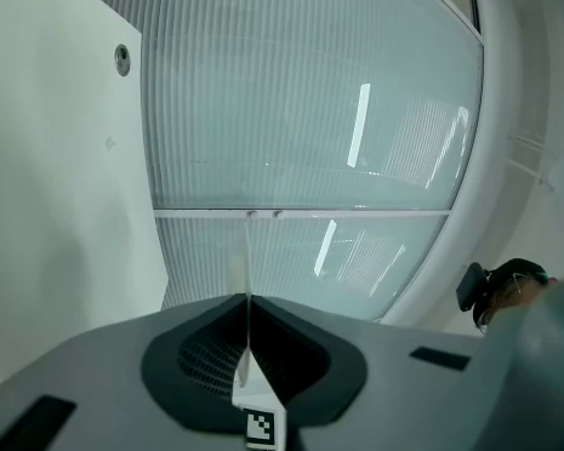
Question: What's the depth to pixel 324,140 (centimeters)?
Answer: About 59 centimeters.

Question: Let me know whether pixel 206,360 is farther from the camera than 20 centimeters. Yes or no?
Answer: No.

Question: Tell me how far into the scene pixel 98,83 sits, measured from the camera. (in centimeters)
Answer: About 15 centimeters.

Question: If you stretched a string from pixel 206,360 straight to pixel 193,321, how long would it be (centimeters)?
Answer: About 2 centimeters.

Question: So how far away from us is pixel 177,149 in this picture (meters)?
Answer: About 0.47 meters.

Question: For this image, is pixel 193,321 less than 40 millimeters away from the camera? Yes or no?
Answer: No.

